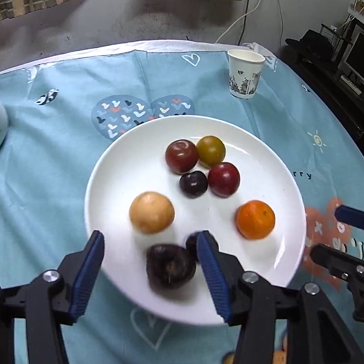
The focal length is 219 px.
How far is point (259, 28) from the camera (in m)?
0.843
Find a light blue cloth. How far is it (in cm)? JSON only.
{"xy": [36, 174], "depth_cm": 26.6}
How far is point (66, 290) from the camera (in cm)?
7.1
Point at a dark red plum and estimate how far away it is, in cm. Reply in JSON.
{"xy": [181, 156], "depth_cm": 24.2}
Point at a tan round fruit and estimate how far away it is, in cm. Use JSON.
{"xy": [152, 212], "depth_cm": 20.8}
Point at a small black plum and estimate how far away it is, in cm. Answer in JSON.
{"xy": [193, 184], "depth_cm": 23.8}
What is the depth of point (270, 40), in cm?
91.0
